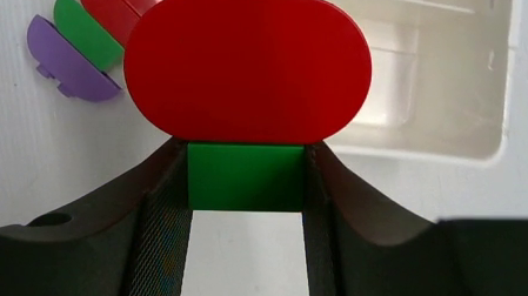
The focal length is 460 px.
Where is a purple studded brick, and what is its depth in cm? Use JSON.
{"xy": [62, 64], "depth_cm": 26.1}
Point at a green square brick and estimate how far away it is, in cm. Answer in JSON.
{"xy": [242, 177], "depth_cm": 12.3}
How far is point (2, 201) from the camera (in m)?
0.28
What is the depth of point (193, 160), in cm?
12.3
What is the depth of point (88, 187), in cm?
29.3
